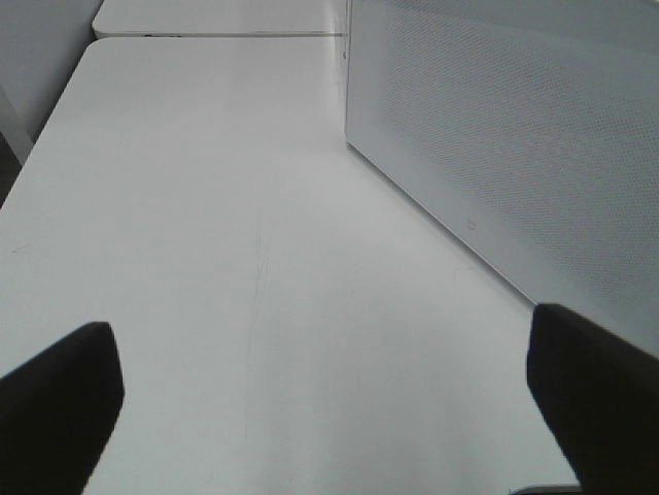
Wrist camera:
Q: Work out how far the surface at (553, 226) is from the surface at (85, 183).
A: 44.1 centimeters
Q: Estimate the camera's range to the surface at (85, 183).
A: 52.5 centimeters
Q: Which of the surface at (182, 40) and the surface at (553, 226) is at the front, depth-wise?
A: The surface at (553, 226)
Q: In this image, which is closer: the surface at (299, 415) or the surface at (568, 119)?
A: The surface at (568, 119)
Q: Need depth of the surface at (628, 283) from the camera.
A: 32.7 centimeters
